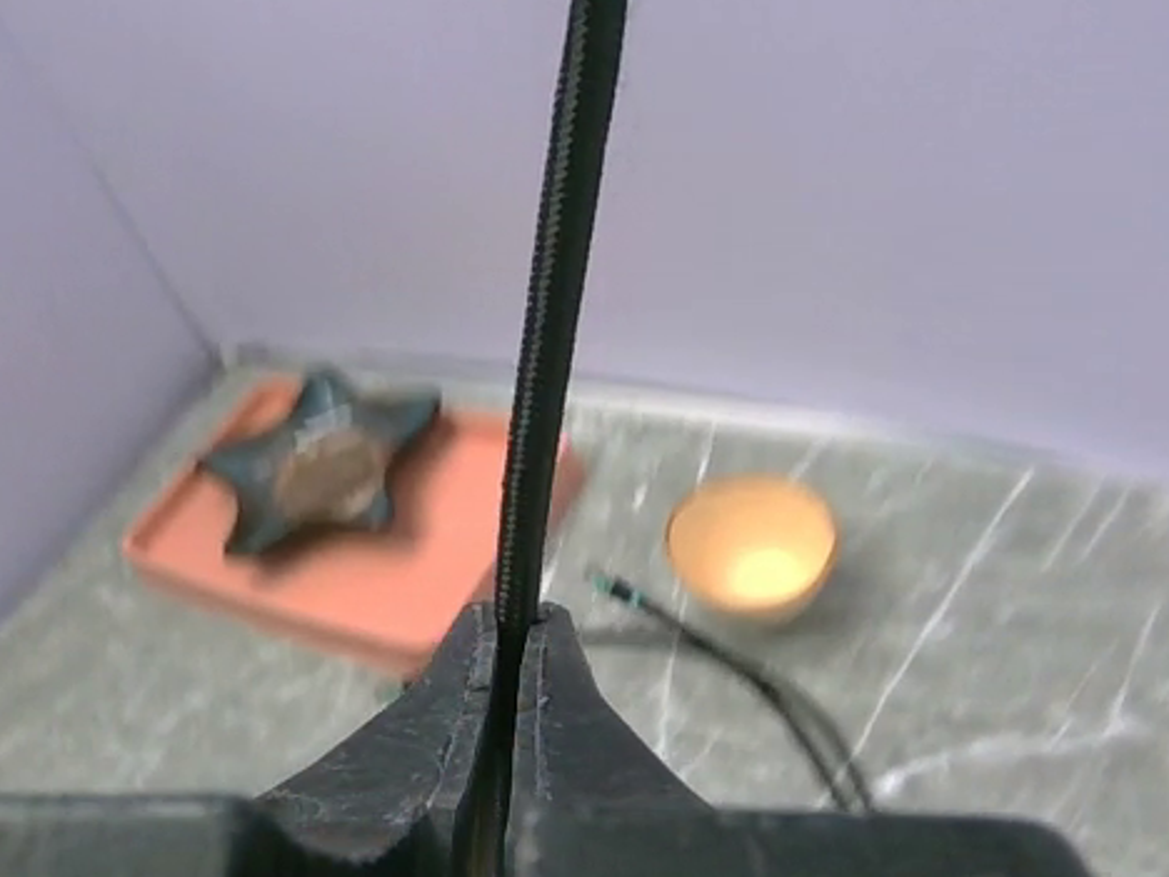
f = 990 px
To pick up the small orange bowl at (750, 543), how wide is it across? Somewhere near 11.1 centimetres.
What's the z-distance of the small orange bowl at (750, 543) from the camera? About 67.7 centimetres from the camera.
